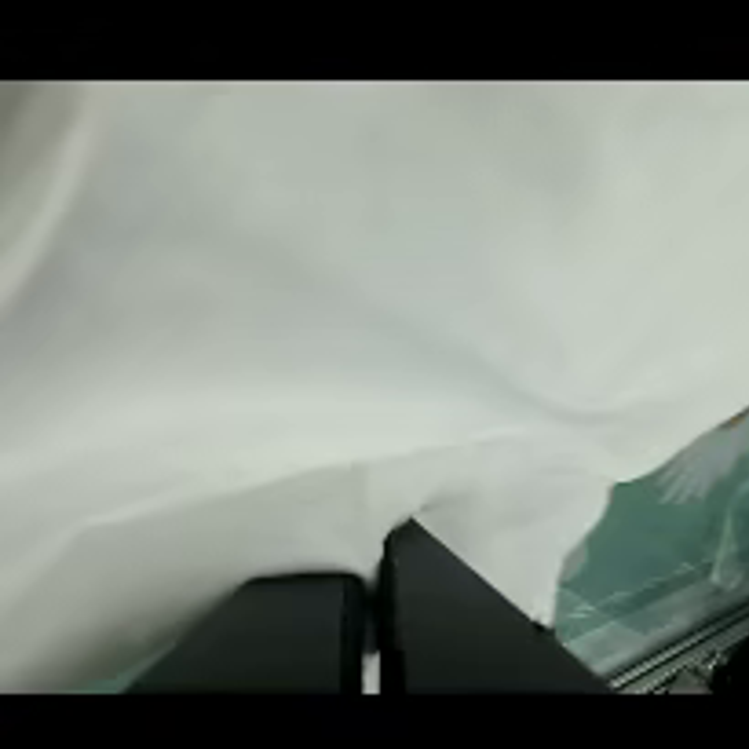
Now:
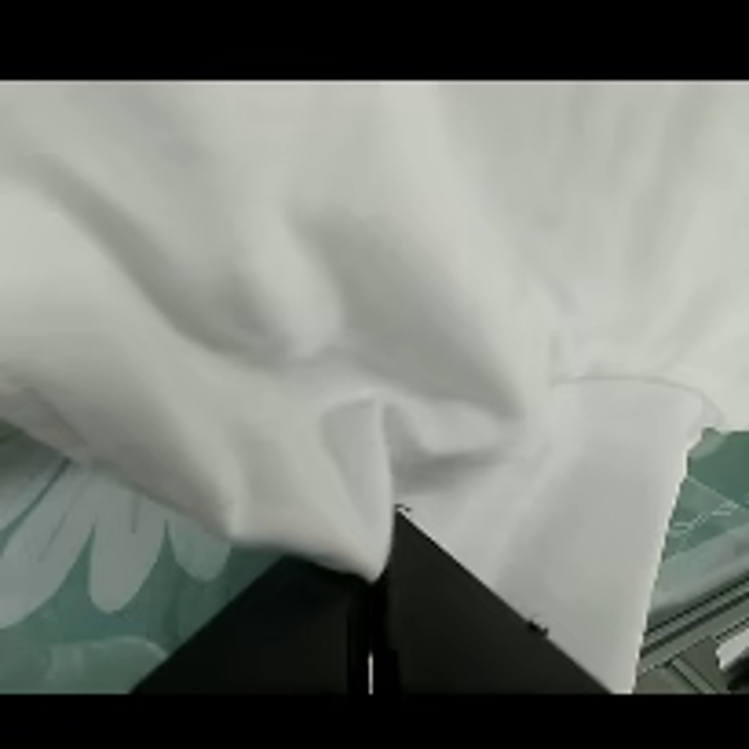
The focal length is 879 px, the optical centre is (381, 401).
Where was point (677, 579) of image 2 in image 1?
hidden
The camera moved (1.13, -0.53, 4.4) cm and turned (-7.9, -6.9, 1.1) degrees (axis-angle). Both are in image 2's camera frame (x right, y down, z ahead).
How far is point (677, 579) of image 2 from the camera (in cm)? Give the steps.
Same point in image 1: hidden, so can't triangulate
Depth by eye ~ 38.7 cm
